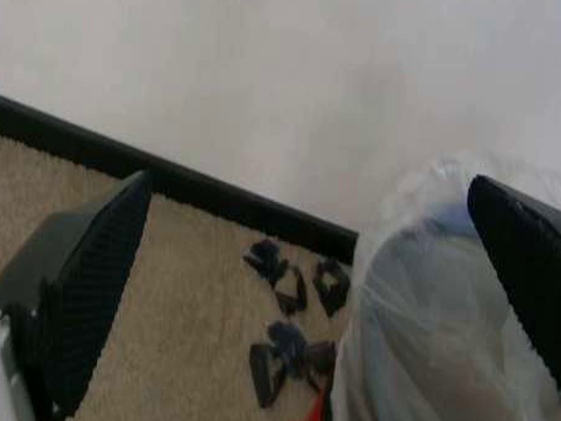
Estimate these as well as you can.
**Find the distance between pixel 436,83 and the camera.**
0.482 metres

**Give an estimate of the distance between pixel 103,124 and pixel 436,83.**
0.436 metres

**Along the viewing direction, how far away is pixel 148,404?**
0.446 metres

